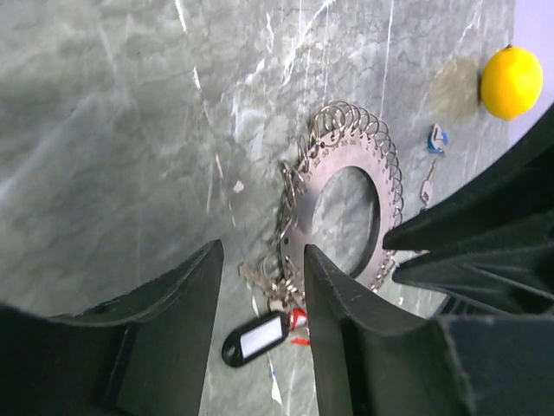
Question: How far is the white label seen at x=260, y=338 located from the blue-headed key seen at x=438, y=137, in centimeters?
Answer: 27.9 cm.

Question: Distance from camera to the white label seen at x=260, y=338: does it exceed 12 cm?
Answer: Yep.

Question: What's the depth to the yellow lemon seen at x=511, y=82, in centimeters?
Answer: 40.3 cm.

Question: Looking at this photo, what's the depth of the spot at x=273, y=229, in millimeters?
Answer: 202 mm.

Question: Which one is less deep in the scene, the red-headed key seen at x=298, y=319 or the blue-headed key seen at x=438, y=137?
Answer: The red-headed key.

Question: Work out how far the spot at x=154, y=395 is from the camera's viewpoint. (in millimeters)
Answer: 72 mm.

